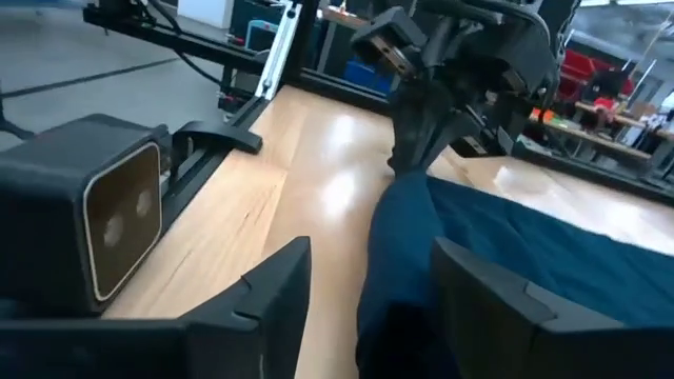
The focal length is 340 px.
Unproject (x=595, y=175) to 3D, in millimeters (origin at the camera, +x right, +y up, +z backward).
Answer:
(435, 27, -572)

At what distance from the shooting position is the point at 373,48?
0.902 ft

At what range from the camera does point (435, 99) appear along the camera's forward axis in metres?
0.283

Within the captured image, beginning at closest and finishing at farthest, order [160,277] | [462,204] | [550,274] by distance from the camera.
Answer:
[160,277] → [550,274] → [462,204]

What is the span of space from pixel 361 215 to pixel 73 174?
16.7 centimetres

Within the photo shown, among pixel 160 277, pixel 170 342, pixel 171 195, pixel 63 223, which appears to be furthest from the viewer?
pixel 171 195

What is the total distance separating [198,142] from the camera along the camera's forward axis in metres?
0.248

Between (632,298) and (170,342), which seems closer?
(170,342)

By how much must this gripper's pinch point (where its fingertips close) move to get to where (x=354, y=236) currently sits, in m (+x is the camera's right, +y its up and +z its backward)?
(-0.001, -0.009, -0.095)

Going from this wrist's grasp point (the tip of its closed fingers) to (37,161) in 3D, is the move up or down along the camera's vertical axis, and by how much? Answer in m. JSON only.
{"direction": "up", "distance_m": 0.026}

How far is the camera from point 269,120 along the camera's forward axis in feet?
1.119

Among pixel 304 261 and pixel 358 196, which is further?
pixel 358 196

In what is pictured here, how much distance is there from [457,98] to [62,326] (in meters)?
0.303

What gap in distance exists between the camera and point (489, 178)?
0.402 m

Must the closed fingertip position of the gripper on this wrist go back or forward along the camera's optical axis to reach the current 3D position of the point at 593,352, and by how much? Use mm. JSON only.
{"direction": "back", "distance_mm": 63}

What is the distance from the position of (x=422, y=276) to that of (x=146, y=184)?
104mm

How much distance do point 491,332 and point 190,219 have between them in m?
0.147

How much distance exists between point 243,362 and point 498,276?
5.8 cm

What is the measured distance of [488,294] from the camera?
0.232 ft

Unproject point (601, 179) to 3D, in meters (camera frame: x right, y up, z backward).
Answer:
(0.449, 0.020, -0.575)

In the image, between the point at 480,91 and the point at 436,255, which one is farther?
the point at 480,91

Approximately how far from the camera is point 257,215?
0.628 ft

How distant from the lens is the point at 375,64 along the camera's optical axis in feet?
0.958

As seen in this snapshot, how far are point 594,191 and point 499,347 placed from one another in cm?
58.2

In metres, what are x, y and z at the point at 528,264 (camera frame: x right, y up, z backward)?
(0.129, -0.050, -0.231)

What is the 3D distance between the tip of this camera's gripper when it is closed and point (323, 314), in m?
0.052

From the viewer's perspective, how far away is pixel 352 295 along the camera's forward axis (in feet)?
0.524
